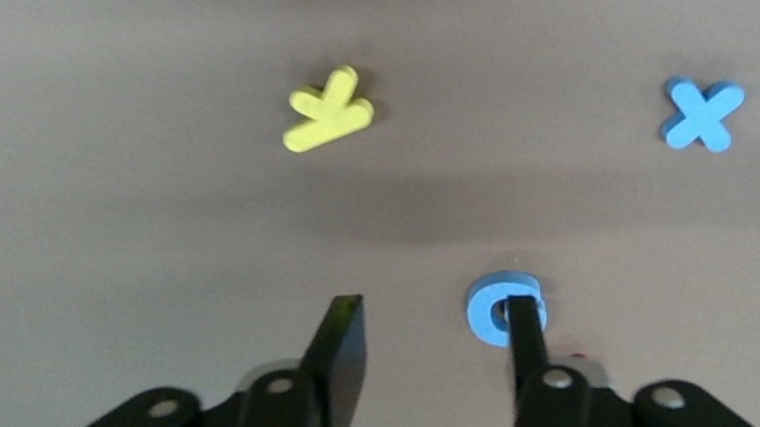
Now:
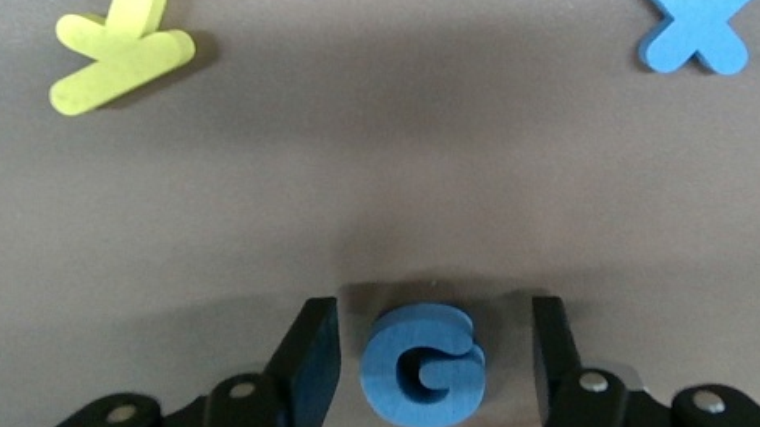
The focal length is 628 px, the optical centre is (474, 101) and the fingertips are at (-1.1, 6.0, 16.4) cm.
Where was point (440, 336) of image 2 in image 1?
[519, 292]
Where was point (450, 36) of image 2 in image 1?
[535, 110]
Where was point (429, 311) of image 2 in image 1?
[513, 277]
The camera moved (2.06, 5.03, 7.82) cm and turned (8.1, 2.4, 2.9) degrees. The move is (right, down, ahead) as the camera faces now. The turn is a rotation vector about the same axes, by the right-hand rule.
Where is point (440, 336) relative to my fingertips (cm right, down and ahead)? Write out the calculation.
Match in image 1: (519, 292)
Lens distortion: small
Corrected for the turn = (519, 292) rotated by (-8.1, -2.4, -2.9) degrees = (507, 391)
Shift in x = 507 - 440 = 67 px
Pixels from centre = 507 - 474 = 33 px
Depth = (focal length * move right - pixels from centre * move ahead) / shift = (628 * 2.06 - 33 * 7.82) / 67 = (1293.68 - 258.06) / 67 = 1035.62 / 67 = 15.5 cm
Right of the camera = (x - centre x) * depth / focal length = (440 - 474) * 15.5 / 628 = -0.8 cm
Down from the camera = (y - centre y) * depth / focal length = (336 - 101) * 15.5 / 628 = 5.8 cm
Offset = (right, down, depth) - fingertips = (-0.8, 5.8, 15.5) - (-1.1, 6.0, 16.4) = (0.3, -0.2, -0.9) cm
If I closed now, would that point be between the fingertips? yes
